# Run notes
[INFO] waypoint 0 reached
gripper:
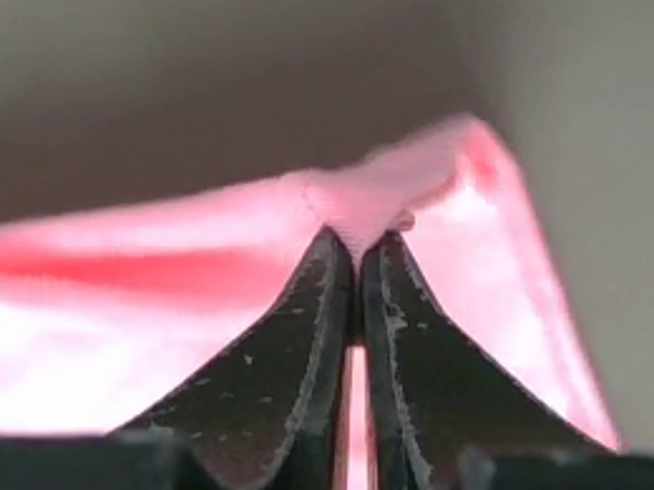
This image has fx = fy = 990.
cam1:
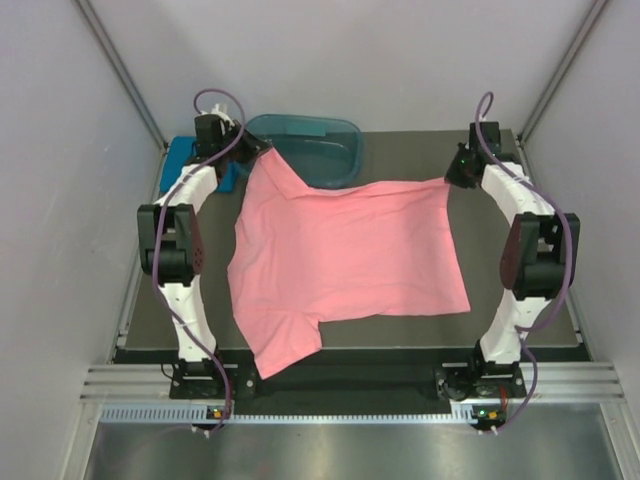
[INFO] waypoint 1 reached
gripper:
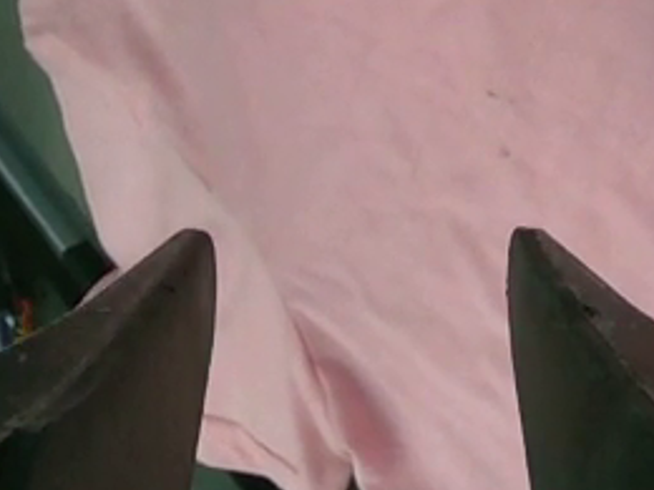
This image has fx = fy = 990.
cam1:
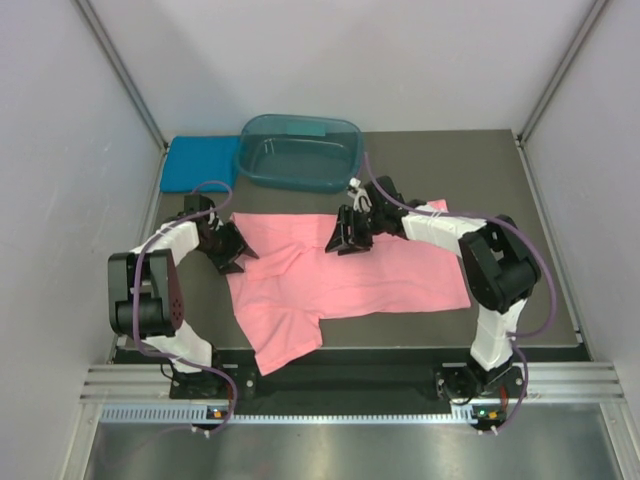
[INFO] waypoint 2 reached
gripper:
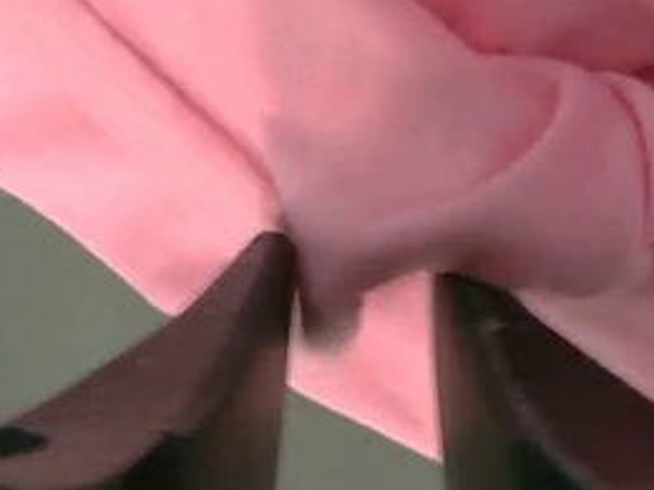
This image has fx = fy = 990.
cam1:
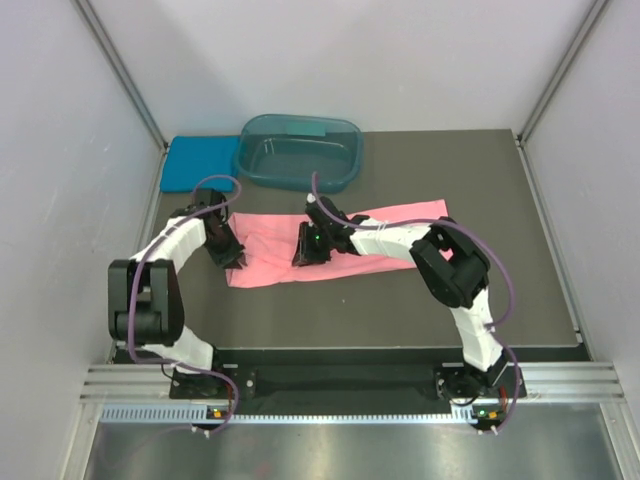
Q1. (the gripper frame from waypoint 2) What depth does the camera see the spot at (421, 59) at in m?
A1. 0.12 m.

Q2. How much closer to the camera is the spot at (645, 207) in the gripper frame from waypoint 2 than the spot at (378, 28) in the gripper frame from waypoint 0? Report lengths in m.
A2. 0.13 m.

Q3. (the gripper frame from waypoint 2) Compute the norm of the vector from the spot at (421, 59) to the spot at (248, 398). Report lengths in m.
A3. 0.05 m.

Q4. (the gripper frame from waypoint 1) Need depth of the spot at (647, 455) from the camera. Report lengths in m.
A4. 0.08 m.

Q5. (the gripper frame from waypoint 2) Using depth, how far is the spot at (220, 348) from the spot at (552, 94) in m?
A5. 0.05 m.

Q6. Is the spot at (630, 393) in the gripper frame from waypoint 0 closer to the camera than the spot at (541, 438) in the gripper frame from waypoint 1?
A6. No.

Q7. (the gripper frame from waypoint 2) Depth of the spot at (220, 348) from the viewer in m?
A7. 0.10 m.

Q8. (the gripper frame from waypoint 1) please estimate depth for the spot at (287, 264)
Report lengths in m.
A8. 0.32 m.

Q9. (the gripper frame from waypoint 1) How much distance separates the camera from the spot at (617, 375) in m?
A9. 0.09 m.

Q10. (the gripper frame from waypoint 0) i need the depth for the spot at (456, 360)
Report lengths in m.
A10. 0.10 m.

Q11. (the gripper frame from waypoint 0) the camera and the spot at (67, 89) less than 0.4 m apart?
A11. Yes.

